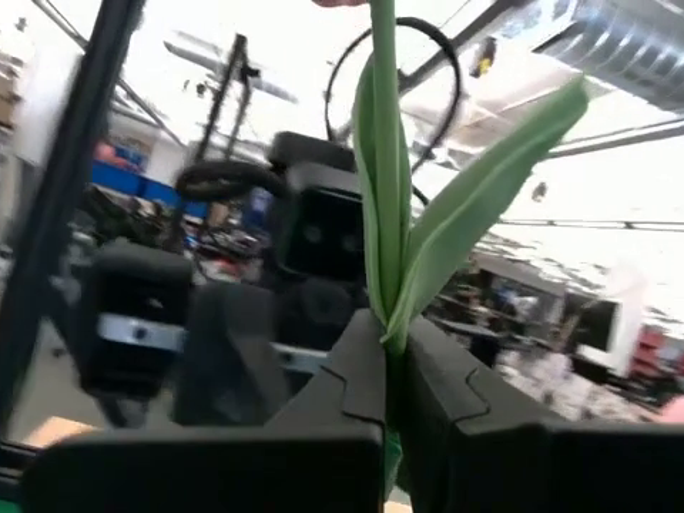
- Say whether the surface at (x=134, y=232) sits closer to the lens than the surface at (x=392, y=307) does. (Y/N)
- N
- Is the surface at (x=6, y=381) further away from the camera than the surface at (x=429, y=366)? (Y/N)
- Y
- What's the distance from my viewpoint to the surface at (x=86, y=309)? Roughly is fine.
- about 18 cm
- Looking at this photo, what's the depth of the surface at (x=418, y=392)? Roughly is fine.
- about 7 cm
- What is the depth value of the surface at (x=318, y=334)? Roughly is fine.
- about 19 cm
